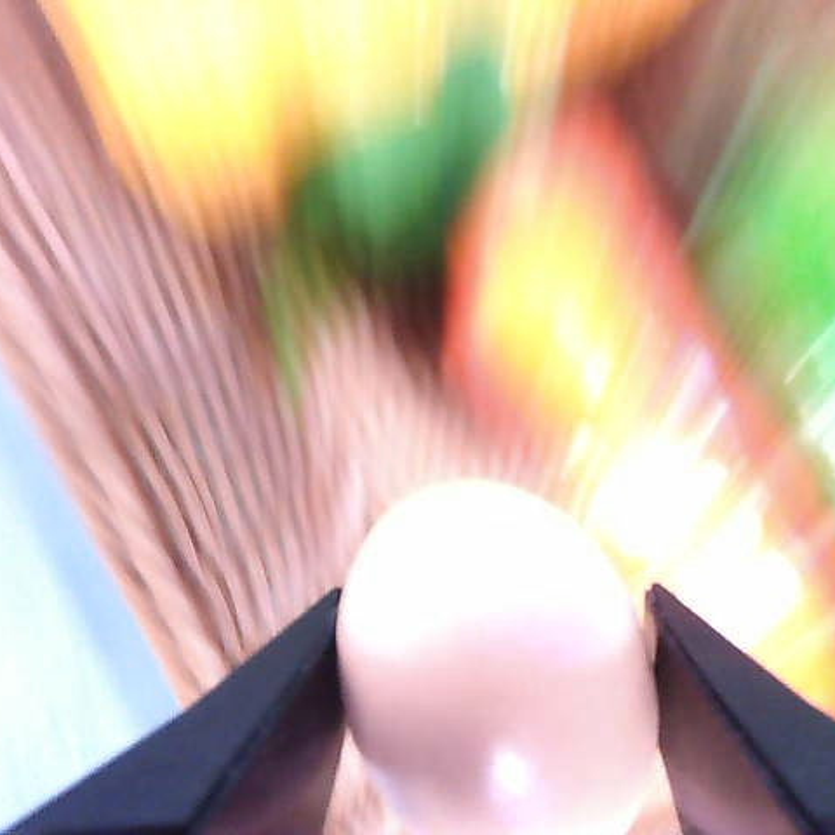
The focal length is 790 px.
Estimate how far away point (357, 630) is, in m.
0.101
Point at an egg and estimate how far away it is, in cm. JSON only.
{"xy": [493, 653], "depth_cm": 9.5}
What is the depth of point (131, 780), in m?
0.073
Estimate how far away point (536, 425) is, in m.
0.167
